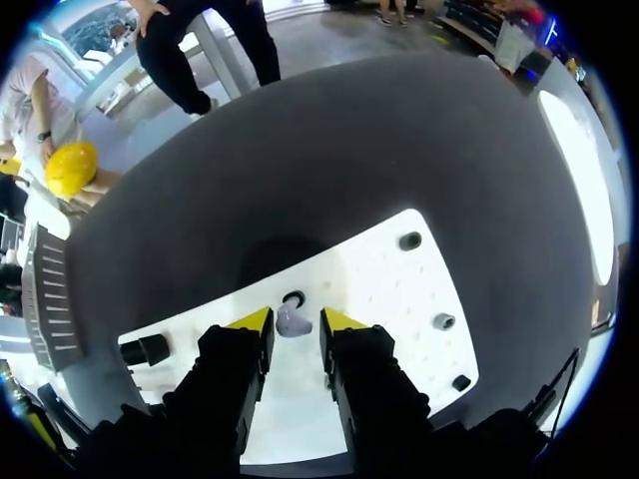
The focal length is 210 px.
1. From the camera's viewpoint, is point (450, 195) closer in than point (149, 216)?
yep
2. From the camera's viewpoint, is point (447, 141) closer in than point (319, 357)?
nope
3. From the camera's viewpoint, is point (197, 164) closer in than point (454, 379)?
nope
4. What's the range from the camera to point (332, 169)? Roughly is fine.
~15 cm
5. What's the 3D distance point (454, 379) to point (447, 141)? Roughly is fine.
~19 cm
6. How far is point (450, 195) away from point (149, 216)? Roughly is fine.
~26 cm
